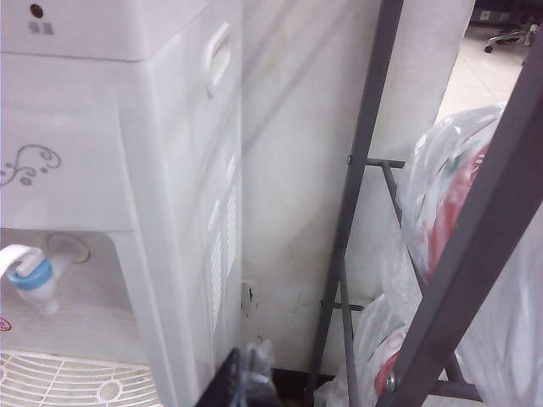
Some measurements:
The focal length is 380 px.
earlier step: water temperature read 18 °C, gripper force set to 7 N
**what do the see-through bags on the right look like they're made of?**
clear plastic

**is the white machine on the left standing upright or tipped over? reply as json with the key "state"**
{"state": "upright"}

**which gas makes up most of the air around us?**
nitrogen

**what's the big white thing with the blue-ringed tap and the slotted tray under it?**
a water dispenser

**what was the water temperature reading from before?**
the water temperature read 18 °C.

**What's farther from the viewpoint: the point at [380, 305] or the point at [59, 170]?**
The more distant is the point at [380, 305].

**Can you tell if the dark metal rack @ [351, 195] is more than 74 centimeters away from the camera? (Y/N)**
N.

